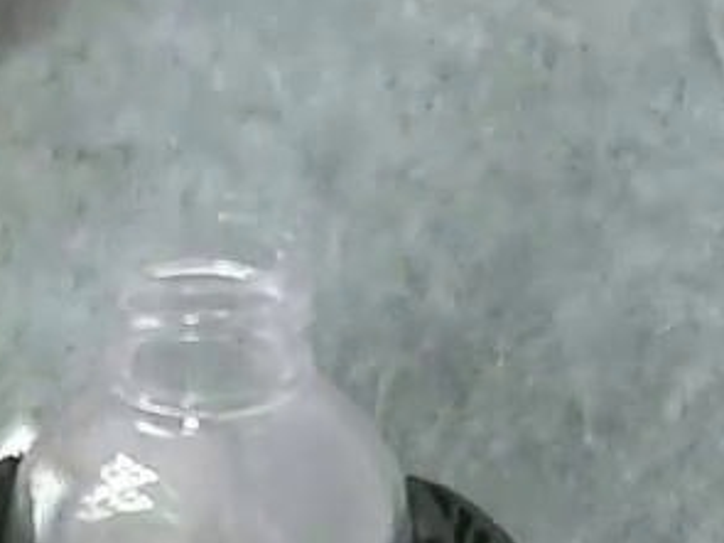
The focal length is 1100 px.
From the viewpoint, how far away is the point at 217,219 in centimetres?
29.4

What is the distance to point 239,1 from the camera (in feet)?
1.040

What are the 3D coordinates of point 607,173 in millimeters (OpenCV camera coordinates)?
(71, -28, 336)

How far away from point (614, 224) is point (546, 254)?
0.024m

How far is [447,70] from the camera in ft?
1.085

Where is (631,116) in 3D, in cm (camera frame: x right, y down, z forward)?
(8.0, -4.6, 34.4)

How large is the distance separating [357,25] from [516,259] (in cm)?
8.2

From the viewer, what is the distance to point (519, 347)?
31.0cm

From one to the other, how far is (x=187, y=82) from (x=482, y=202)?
3.53 inches

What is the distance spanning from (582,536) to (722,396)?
60mm

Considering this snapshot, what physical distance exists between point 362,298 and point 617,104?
104 millimetres

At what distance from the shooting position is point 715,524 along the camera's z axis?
0.310m

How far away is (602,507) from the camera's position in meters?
0.303

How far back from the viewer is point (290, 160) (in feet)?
1.005

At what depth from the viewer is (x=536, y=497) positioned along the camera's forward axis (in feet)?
0.977

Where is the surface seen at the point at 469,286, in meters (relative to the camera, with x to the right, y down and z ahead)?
(0.030, 0.004, 0.311)

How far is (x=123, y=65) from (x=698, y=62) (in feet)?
0.579

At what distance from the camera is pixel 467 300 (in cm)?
31.0
